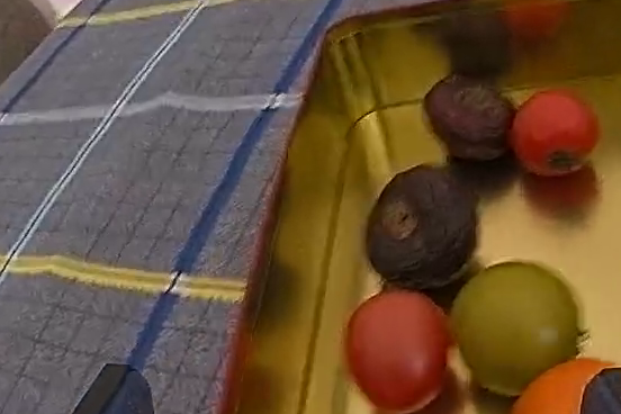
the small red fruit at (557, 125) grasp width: 3.1 cm
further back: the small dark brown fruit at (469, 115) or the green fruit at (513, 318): the small dark brown fruit
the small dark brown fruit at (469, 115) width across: 3.1 cm
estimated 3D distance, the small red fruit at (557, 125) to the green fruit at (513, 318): 8.3 cm
